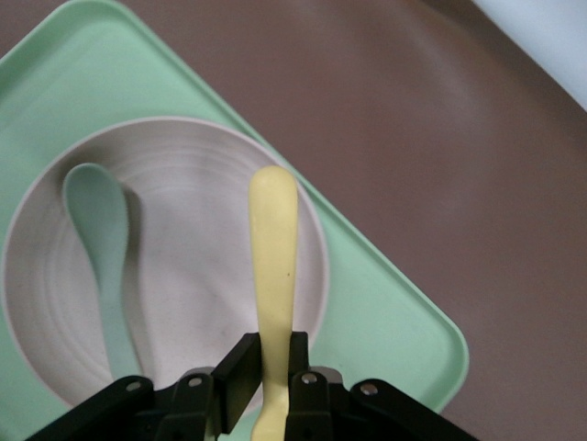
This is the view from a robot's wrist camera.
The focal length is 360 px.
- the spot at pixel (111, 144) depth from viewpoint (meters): 0.230
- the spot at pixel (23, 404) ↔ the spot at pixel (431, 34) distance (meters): 0.385
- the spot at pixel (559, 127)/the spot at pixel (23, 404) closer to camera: spot at pixel (23, 404)
